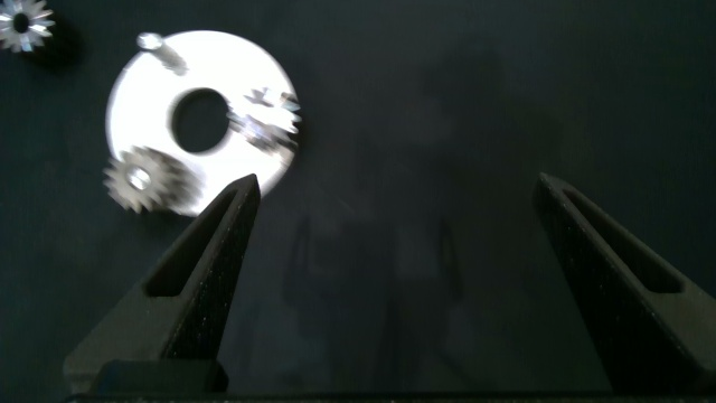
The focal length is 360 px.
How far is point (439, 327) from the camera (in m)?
0.266
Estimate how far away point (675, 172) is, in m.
0.271
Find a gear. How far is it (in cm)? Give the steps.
Location: (148, 180)
Opposite edges: (146, 148), (146, 208)
Span in pixels = 208 - 148 = 60 px
Physical span ≈ 4.0 cm
Depth = focal length × physical span / span in pixels = 360 × 4.0 / 60 = 24.0 cm
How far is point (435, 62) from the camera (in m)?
0.277
